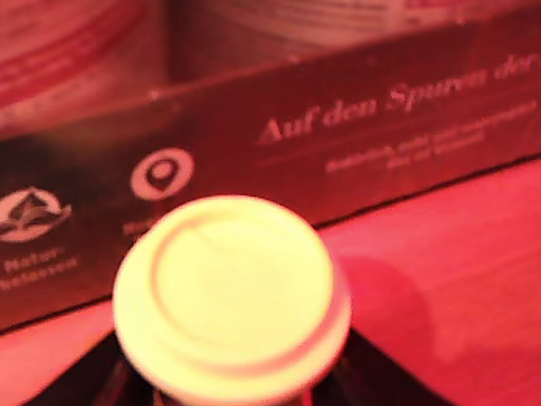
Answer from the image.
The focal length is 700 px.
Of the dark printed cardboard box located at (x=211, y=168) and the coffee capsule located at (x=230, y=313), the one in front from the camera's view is the coffee capsule.
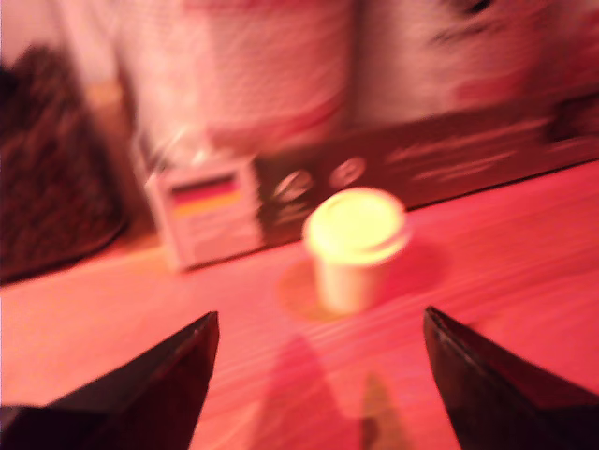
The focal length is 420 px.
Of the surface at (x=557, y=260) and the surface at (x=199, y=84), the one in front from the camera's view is the surface at (x=199, y=84).
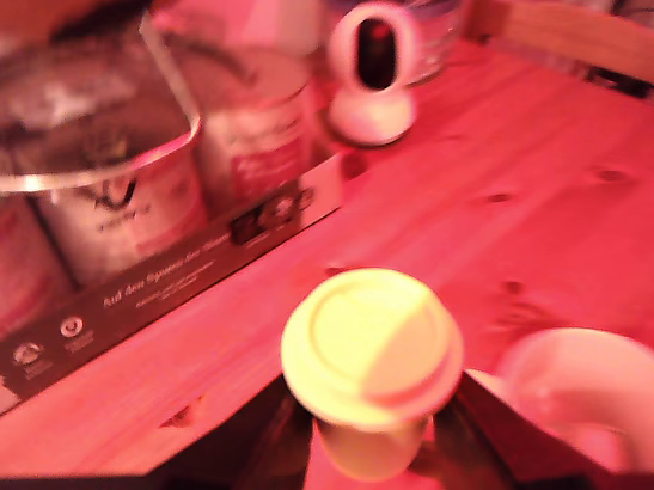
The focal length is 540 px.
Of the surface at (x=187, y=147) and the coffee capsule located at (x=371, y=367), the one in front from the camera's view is the coffee capsule located at (x=371, y=367).
